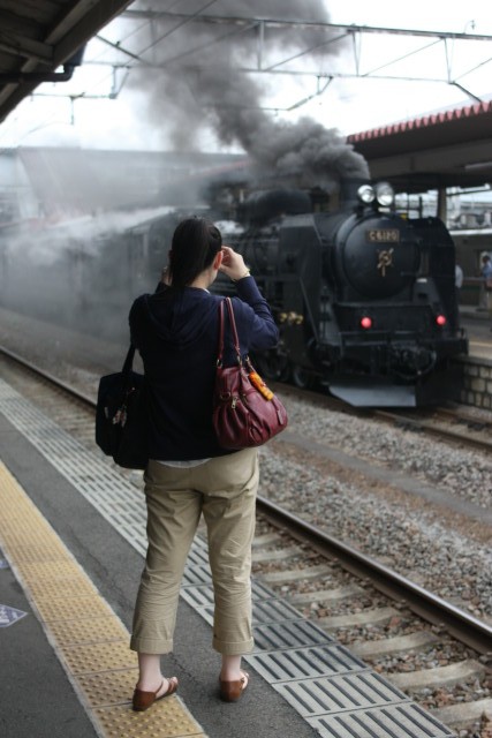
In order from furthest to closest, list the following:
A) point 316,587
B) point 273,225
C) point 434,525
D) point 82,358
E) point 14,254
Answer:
point 14,254
point 82,358
point 273,225
point 434,525
point 316,587

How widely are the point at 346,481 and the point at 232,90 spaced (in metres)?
9.21

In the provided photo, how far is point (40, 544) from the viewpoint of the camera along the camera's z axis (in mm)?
4914

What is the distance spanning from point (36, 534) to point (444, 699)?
2.53m

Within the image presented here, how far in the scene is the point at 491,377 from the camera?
38.8 feet

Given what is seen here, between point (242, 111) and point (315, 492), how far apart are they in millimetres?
9637

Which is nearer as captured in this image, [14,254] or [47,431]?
[47,431]

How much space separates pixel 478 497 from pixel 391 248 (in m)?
5.07

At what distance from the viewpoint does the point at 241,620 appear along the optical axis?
294 cm

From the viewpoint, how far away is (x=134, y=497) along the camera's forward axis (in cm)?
651

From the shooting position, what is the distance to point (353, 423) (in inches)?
404

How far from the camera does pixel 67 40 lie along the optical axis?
6.84m

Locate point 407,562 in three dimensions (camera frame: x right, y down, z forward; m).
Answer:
(0.97, 1.16, 5.42)

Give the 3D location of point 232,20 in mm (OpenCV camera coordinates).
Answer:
(-187, -4723, 12227)

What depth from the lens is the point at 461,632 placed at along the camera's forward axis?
13.8 ft

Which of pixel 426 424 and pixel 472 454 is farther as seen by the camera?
pixel 426 424

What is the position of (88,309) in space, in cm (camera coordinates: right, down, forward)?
(-386, -145, 2208)

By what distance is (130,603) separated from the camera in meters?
4.11

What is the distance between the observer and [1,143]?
95.2 feet

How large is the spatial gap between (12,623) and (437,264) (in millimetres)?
9537

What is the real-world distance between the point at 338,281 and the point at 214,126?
5.30 metres

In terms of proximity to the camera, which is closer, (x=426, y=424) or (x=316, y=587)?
(x=316, y=587)

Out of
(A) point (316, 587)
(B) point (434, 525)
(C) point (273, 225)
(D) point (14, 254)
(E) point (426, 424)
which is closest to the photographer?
(A) point (316, 587)
